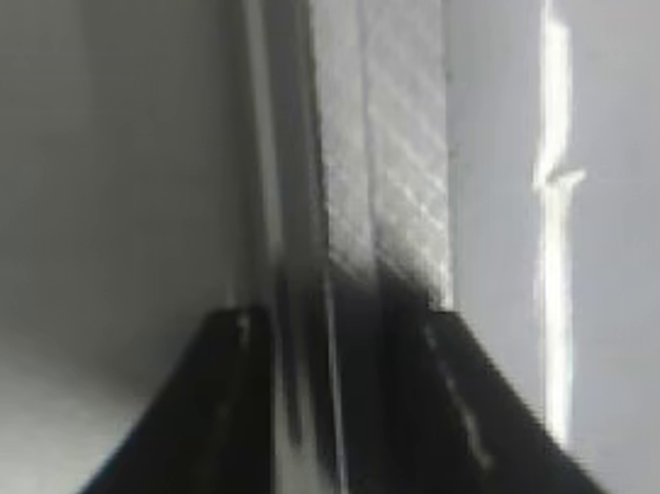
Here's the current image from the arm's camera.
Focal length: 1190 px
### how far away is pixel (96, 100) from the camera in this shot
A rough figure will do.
Estimated at 10 cm.

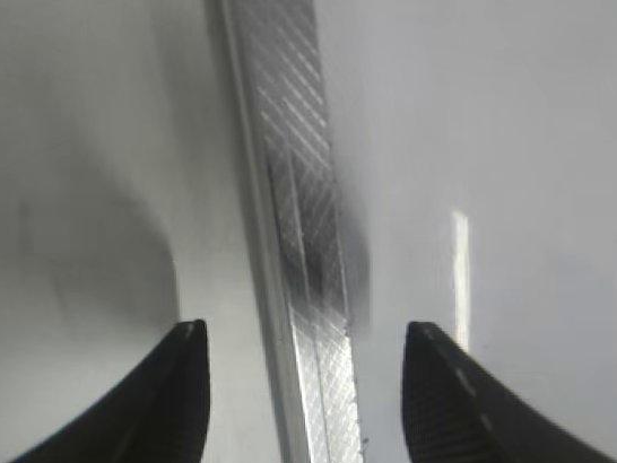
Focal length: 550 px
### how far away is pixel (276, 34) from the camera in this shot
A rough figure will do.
Estimated at 11 cm.

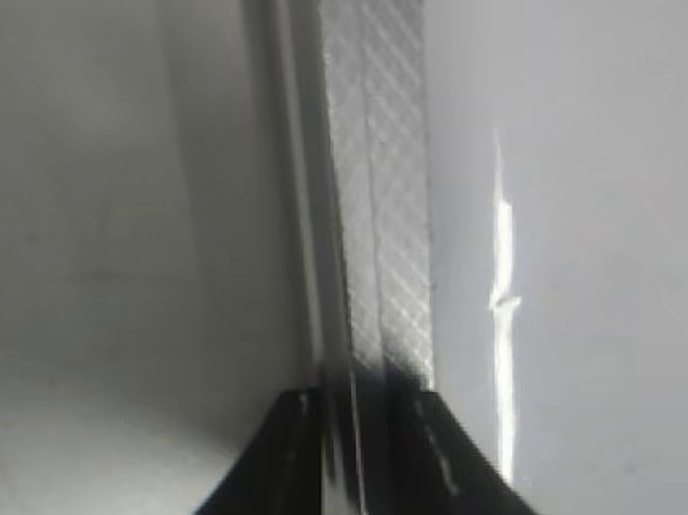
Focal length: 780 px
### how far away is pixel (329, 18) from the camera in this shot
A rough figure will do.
Estimated at 10 cm.

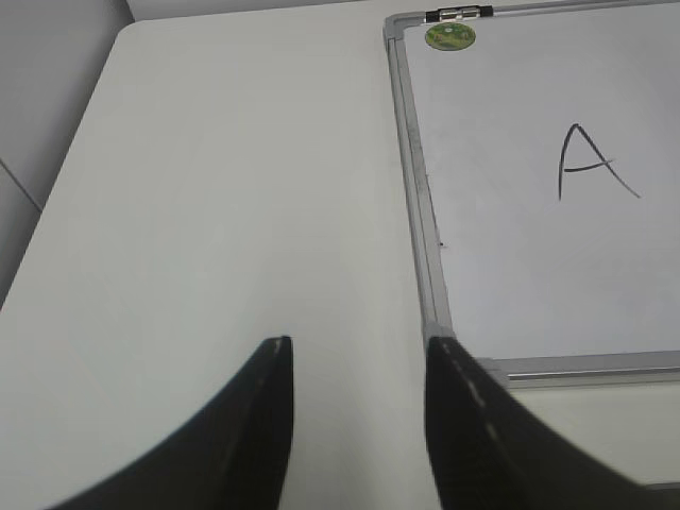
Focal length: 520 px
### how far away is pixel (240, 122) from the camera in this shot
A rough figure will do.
Estimated at 53 cm.

